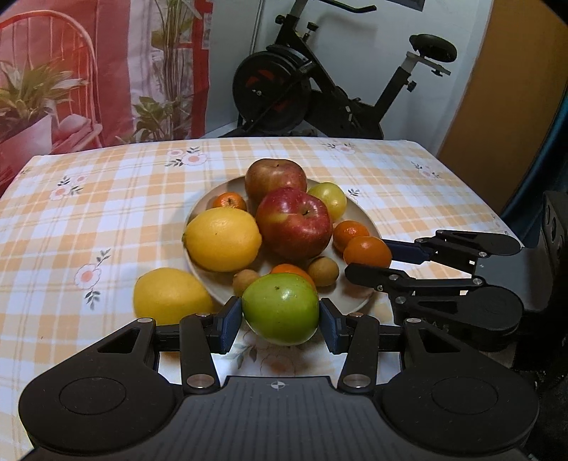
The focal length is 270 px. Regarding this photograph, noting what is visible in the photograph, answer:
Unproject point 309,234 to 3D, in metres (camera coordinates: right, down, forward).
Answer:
(0.026, -0.004, 0.214)

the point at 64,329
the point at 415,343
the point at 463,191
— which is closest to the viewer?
the point at 415,343

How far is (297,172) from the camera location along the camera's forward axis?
0.881 feet

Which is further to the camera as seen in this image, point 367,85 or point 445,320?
point 367,85

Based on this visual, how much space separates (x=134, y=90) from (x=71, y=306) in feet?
2.14

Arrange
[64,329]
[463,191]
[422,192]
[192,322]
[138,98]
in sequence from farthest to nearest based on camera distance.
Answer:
[138,98], [463,191], [422,192], [64,329], [192,322]

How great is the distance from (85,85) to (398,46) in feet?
4.41

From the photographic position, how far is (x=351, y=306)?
0.706ft

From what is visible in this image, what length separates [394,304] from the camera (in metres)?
0.16

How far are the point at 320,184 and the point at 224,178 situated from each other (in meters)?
0.13

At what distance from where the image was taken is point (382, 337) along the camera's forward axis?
0.09 metres

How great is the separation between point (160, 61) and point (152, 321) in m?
0.82

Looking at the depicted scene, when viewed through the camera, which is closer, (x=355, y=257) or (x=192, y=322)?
(x=192, y=322)

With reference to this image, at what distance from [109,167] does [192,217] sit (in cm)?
21.1

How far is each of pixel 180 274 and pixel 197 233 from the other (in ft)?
0.14

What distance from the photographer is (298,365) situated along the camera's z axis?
0.624ft

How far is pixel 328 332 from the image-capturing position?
116 millimetres

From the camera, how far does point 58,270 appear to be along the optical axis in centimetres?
20.3

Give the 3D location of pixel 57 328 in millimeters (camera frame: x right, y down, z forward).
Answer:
(-196, 79, 165)

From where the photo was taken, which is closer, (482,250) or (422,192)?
(482,250)

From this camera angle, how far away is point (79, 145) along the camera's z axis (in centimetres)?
47.5

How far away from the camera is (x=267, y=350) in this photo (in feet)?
0.64

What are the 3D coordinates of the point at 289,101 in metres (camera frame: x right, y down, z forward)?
(0.060, -0.697, 1.208)
